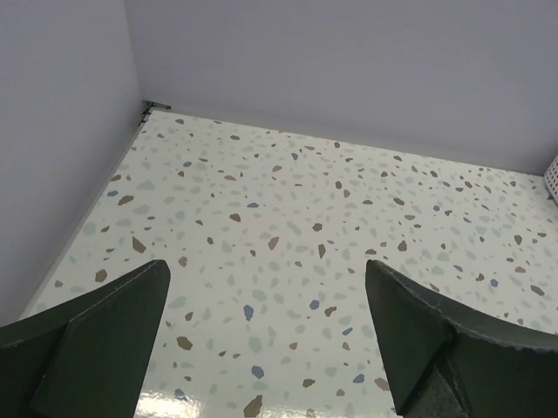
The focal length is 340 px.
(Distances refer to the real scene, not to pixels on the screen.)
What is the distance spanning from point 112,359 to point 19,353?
3.8 centimetres

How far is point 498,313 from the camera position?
0.489 metres

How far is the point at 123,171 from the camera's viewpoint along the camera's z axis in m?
0.561

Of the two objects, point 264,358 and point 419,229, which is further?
point 419,229

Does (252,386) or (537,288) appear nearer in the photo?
(252,386)

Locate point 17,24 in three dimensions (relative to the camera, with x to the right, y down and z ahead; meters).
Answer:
(-0.288, -0.202, 0.364)

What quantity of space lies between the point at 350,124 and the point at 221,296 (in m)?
0.456

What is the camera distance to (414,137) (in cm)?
72.3

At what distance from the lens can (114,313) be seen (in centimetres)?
9.9

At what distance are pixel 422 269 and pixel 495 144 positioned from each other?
1.287 ft

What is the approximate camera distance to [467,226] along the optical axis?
0.597 m

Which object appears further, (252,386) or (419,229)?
(419,229)

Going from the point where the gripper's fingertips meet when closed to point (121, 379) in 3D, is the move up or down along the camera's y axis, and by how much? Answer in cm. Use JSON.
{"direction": "down", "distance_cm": 2.7}

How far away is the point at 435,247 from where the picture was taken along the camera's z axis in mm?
553

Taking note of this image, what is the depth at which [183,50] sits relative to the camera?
625 millimetres

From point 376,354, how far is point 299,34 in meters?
0.524

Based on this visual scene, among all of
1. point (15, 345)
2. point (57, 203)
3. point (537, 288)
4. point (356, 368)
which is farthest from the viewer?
point (537, 288)

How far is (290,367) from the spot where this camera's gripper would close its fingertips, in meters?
0.296

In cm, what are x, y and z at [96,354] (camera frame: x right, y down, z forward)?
(-5.0, 3.8, 8.9)

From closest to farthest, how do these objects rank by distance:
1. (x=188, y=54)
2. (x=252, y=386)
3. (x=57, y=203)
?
(x=252, y=386) → (x=57, y=203) → (x=188, y=54)

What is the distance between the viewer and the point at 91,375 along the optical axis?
0.286 feet

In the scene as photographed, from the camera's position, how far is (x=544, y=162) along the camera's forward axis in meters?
0.743

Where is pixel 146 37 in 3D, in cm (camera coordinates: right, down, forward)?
(-25.0, -31.8, 61.1)

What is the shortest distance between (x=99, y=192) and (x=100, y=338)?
1.675 feet

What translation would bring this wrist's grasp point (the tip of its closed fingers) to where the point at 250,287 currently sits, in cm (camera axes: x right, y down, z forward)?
(-3.8, 7.8, 30.9)

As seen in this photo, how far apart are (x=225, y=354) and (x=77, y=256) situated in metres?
0.240

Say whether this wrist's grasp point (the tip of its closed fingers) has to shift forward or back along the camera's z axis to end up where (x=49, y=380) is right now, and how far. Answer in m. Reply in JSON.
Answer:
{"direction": "back", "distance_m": 0.077}
